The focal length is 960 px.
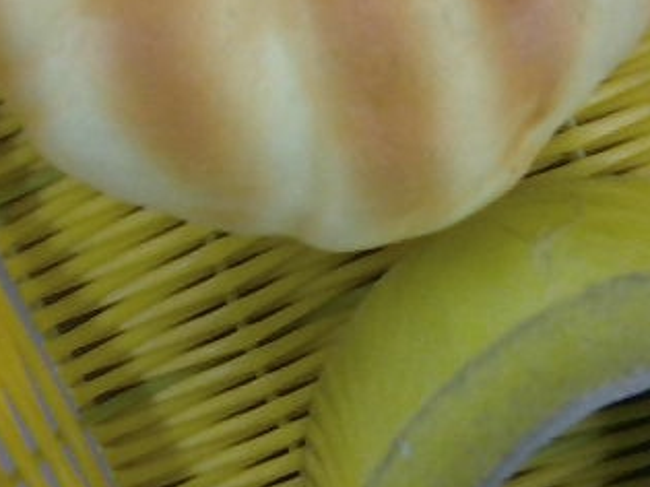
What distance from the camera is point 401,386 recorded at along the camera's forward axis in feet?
0.451

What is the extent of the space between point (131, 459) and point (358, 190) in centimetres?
8.4

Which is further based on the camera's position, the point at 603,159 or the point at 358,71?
the point at 603,159

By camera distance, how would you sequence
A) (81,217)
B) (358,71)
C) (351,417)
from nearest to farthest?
(358,71), (351,417), (81,217)

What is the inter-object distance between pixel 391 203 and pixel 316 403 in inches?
2.27

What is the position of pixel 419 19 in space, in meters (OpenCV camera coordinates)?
(0.013, -0.030, 0.126)

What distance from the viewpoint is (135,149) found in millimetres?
132

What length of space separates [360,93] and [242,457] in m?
0.088

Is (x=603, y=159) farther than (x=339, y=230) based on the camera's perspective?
Yes

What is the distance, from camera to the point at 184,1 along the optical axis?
127 millimetres

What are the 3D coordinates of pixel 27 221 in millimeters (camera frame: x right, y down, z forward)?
(-53, -4, 173)

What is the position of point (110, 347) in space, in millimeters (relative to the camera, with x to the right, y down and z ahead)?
(-40, 19, 180)

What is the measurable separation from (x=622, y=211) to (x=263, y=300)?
6.6 centimetres

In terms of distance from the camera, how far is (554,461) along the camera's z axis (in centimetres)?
19.1

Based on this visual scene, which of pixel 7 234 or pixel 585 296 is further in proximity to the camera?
pixel 7 234

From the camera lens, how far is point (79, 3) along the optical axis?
0.128m

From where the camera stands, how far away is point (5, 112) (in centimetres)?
16.8

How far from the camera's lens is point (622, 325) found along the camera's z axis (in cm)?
12.7

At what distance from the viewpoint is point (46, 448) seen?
17.7 centimetres

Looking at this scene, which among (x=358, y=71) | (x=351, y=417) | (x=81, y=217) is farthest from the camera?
(x=81, y=217)

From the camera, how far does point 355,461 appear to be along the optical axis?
14.0cm

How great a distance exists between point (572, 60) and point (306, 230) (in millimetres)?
44

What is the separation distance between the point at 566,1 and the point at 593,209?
0.120 feet
